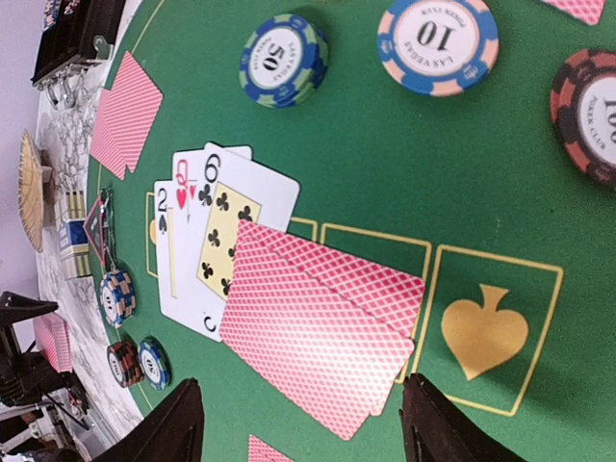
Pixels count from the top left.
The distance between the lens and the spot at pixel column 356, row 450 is 0.128 m.
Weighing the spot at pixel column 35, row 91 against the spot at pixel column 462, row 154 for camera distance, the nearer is the spot at pixel column 462, row 154.
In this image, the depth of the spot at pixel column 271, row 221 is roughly 0.142 m.
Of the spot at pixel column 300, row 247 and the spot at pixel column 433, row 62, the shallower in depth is the spot at pixel column 433, row 62.
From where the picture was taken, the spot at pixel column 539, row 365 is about 0.083 m away.
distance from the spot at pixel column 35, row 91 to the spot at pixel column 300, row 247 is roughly 0.686 m
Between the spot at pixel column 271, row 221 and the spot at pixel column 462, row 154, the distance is 0.082 m.
